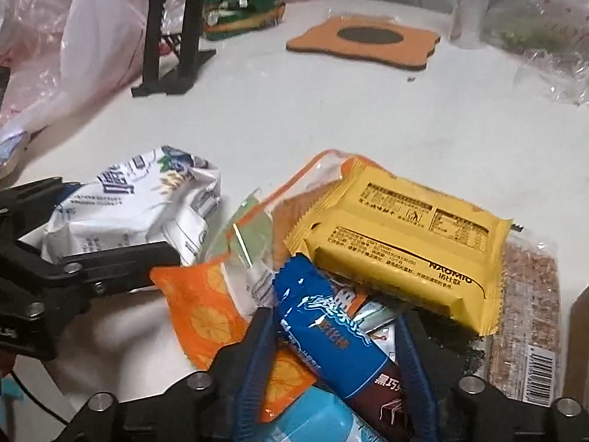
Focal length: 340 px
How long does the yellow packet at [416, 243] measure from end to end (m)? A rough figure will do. 0.09 m.
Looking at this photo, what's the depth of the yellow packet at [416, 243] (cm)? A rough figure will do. Its depth is about 14 cm.
